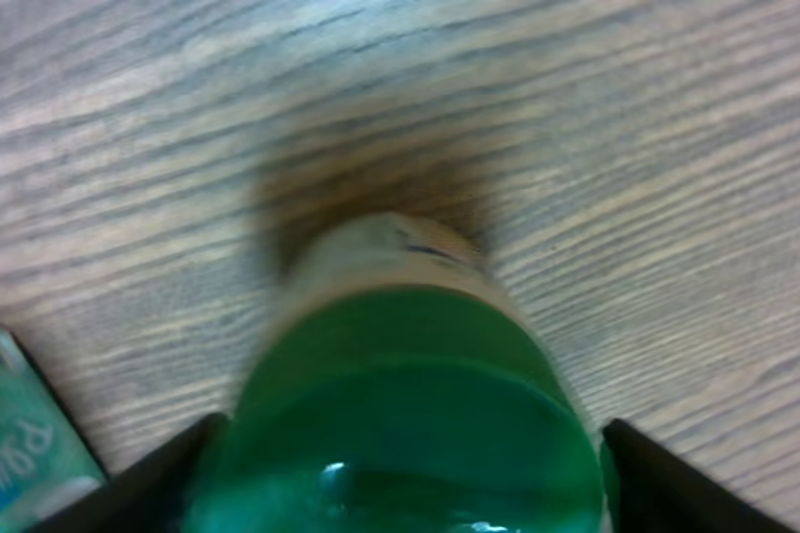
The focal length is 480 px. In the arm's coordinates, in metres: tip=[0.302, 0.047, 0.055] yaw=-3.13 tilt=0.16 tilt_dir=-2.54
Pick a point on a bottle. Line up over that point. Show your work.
Bottle: at (406, 430)
Where the gripper would land: (401, 308)
Gap right in the picture ≈ -0.006 m
Gap up in the picture ≈ 0.021 m (measured in the arm's xy plane; from this camera angle, the point appears below the landing spot)
Picture right, in the arm's axes = (cos(yaw), sin(yaw)) = (cos(-3.13), sin(-3.13)) = (-1.000, -0.012)
Picture up, in the arm's axes = (-sin(yaw), cos(yaw)) = (0.012, -1.000)
Move = gap right × picture right + gap up × picture up = -0.006 × (-1.000, -0.012) + 0.021 × (0.012, -1.000) = (0.006, -0.021) m
Goal = tip + move = (0.302, 0.047) + (0.006, -0.021) = (0.308, 0.026) m
Distance to move = √(0.006² + (-0.021)²) = 0.022 m
Lined up to begin with (within 0.02 m)? 0.022 ≥ 0.02, so no
